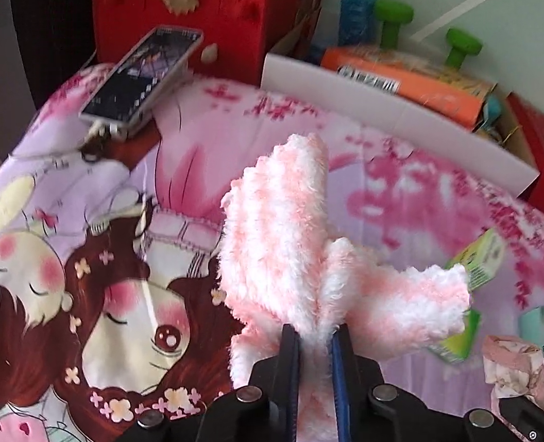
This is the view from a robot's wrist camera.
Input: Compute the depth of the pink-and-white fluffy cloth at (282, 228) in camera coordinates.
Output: 13.1 centimeters
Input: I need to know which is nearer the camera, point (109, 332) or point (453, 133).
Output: point (109, 332)
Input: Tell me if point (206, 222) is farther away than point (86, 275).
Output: yes
